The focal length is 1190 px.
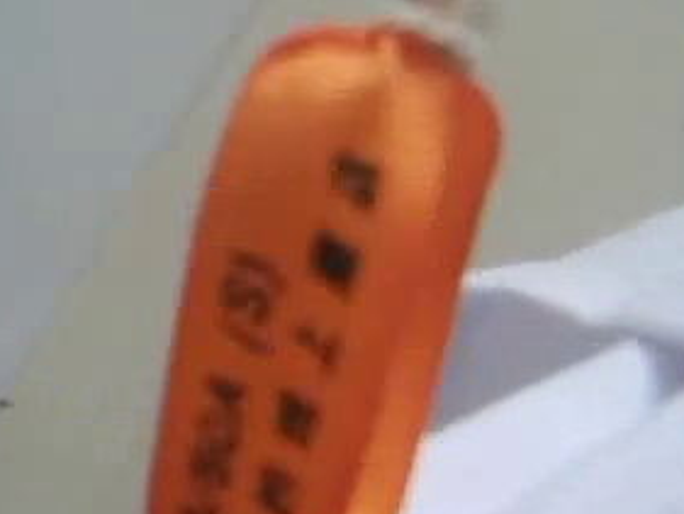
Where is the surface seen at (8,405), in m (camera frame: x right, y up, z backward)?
(-0.185, -0.083, -0.652)

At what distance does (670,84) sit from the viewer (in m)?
0.472

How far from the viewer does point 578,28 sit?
0.501 m

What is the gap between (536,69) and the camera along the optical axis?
0.508 m

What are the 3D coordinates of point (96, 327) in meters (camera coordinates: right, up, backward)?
(-0.130, -0.037, -0.625)

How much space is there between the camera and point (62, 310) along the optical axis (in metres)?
0.642

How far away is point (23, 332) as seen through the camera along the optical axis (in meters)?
0.636

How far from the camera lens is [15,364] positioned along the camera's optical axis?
0.644 metres

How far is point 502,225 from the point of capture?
0.499m

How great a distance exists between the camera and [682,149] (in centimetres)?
46.3

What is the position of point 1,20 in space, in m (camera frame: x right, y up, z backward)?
(-0.149, 0.104, -0.519)

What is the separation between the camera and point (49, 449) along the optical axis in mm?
624
